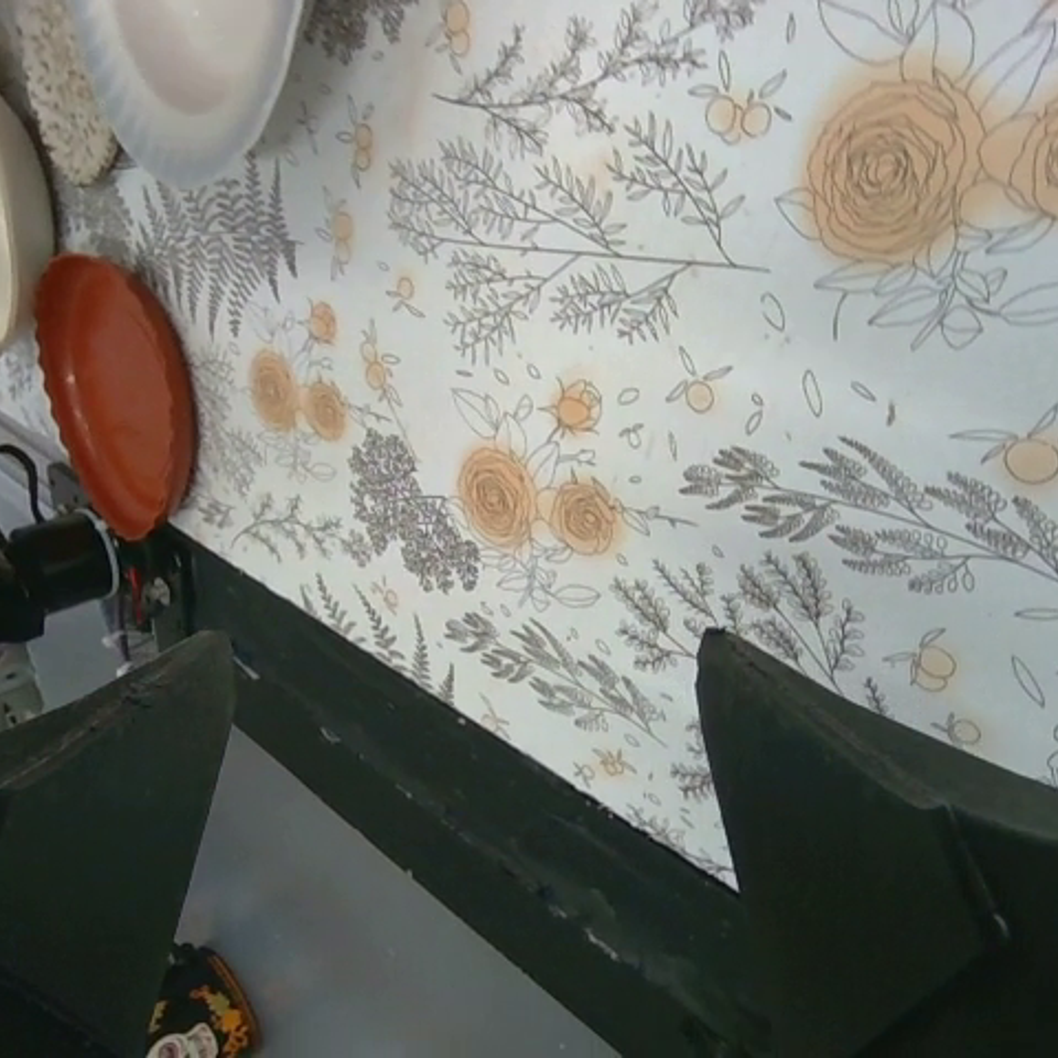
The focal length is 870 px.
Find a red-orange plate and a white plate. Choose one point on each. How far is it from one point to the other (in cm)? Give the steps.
Red-orange plate: at (111, 358), depth ≈ 53.2 cm
White plate: at (190, 71), depth ≈ 36.3 cm
Gap across the image ≈ 13.5 cm
Depth gap = 53.2 - 36.3 = 16.9 cm
Straight-line distance = √(gap across the image² + depth gap²) = √(13.5² + 16.9²) = 21.6 cm
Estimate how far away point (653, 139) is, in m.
0.25
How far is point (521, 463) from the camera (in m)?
0.32
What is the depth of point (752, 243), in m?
0.24
